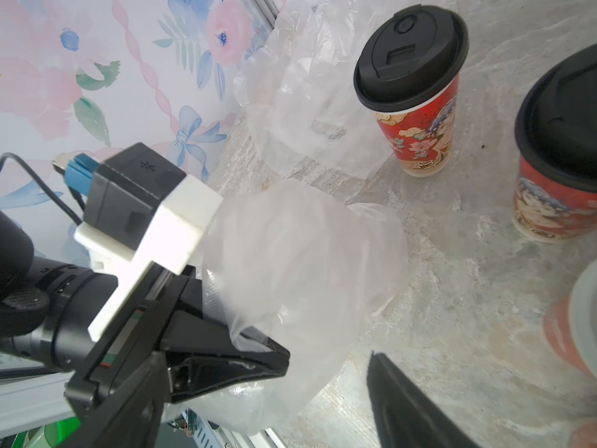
Query: From where this photo was taken, how far away is the spot at pixel [568, 119]?
Result: Somewhere near 16.0 cm.
Query: How far back from the lens is the spot at pixel [397, 126]?
Result: About 26.4 cm from the camera.
Query: Tell me how far into the scene the spot at pixel [261, 73] sits, measured from the camera.
Result: 55.9 cm or so.
Query: Measure the spot at pixel [523, 364] to the spot at pixel [397, 126], straight line.
Result: Best guess: 25.3 cm.
